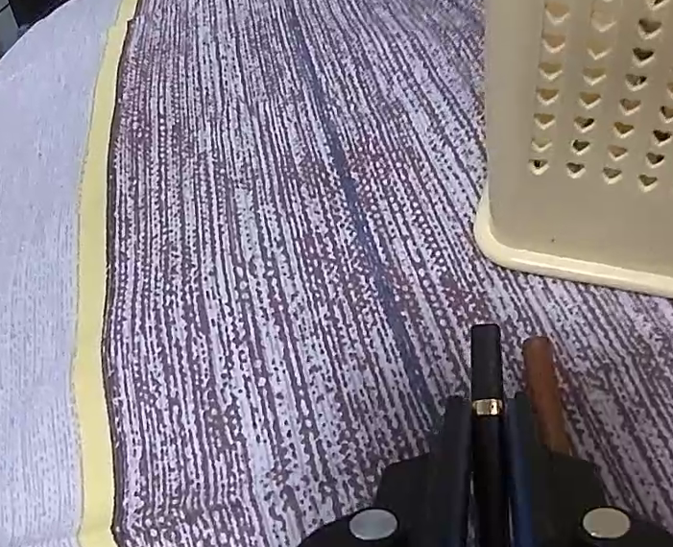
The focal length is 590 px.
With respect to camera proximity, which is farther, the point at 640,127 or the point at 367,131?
the point at 367,131

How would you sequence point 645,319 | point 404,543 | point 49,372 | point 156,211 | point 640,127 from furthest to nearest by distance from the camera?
point 156,211 → point 49,372 → point 645,319 → point 640,127 → point 404,543

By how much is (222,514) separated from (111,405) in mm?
47

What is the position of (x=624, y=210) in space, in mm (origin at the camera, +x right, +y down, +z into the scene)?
(69, -15, 129)

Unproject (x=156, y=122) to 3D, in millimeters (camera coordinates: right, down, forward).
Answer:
(-76, -59, 227)

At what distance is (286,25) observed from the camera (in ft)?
0.84

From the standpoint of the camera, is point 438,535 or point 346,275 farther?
point 346,275

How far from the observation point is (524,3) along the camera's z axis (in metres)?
0.10

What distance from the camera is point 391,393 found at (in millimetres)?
142

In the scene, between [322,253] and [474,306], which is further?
[322,253]

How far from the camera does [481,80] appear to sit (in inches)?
8.28

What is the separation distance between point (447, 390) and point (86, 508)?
100mm

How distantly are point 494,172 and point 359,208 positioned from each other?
0.05 meters

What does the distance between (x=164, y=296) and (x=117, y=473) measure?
0.178ft

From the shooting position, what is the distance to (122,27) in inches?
11.31

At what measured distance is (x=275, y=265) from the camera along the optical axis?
172mm

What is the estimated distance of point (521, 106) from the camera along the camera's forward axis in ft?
0.38

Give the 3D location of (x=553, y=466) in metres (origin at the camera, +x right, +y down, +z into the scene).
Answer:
(0.033, 0.031, 0.085)

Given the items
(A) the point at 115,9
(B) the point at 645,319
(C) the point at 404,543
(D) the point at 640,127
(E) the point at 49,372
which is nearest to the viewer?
(C) the point at 404,543

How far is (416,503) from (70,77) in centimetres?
26.7

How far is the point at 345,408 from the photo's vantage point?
0.14 metres

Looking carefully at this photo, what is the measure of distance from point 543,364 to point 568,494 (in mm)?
59

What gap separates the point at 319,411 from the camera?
143 mm
